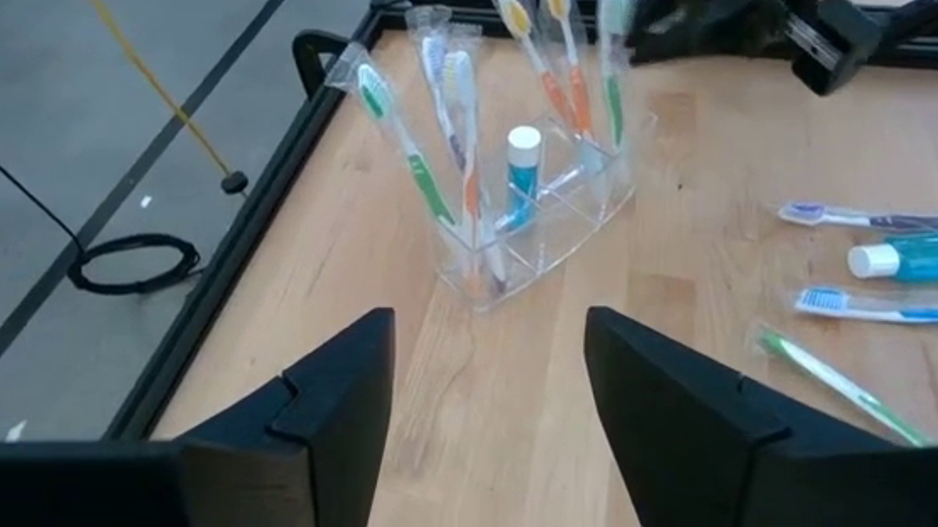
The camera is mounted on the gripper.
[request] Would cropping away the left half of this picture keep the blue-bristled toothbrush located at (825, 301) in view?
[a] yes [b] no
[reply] [a]
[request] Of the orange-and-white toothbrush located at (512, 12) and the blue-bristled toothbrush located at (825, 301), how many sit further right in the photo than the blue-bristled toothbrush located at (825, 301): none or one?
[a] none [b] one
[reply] [a]
